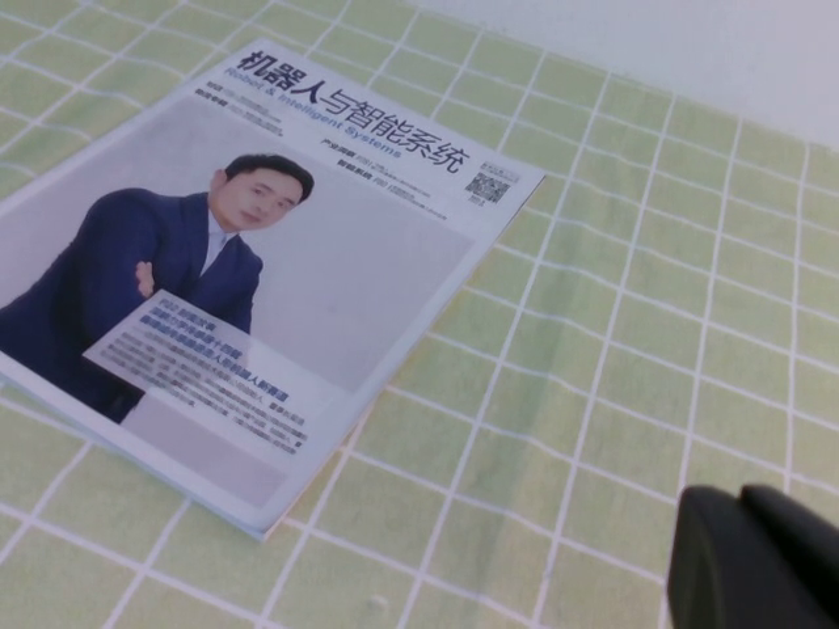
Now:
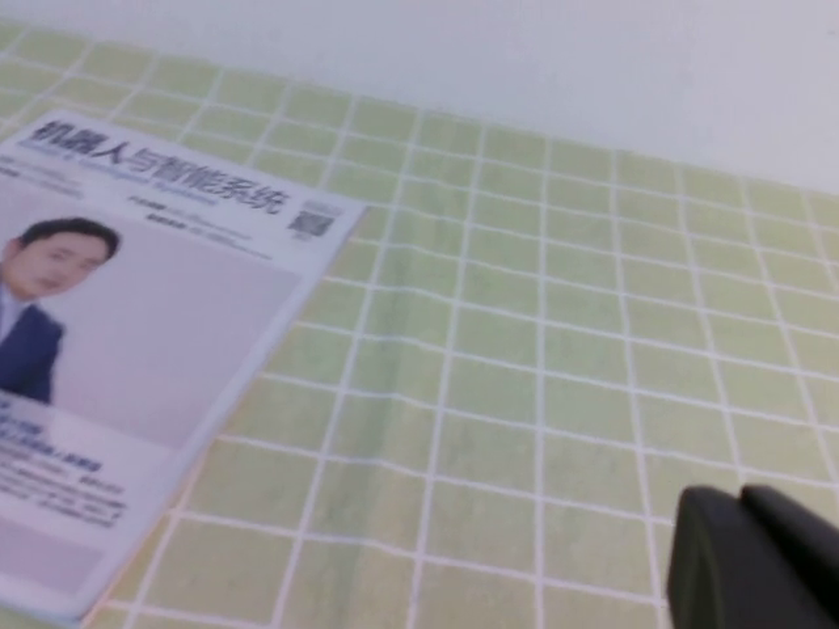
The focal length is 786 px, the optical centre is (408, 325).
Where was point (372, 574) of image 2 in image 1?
[513, 545]
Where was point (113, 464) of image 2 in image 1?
[297, 397]
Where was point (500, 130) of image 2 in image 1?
[689, 106]
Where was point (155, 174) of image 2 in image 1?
[347, 119]
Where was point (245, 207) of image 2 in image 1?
[427, 163]
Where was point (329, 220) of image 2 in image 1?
[505, 186]
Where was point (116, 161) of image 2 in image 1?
[312, 101]
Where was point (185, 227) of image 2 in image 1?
[370, 177]
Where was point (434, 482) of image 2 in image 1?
[578, 469]
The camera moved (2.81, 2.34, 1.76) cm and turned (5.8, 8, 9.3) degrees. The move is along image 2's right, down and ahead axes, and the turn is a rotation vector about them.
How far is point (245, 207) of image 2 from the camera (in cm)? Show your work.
In image 1: (427, 163)
Lens distortion: small
Without the rotation = (427, 163) rotated by (-5.8, -8, -9.3) degrees = (298, 251)
Parallax in x = 298 - 245 = 53 px
Pixels from centre = 298 - 408 = -110 px
Depth = (focal length * move right - pixels from centre * move ahead) / parallax = (786 * 2.81 - (-110) * 1.76) / 53 = (2208.66 - (-193.6)) / 53 = 2402.26 / 53 = 45.3 cm
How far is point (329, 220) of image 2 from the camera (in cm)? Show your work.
In image 1: (505, 186)
Lens distortion: small
Without the rotation = (505, 186) rotated by (-5.8, -8, -9.3) degrees = (378, 262)
Parallax in x = 378 - 329 = 49 px
Pixels from centre = 378 - 408 = -30 px
Depth = (focal length * move right - pixels from centre * move ahead) / parallax = (786 * 2.81 - (-30) * 1.76) / 49 = (2208.66 - (-52.8)) / 49 = 2261.46 / 49 = 46.2 cm
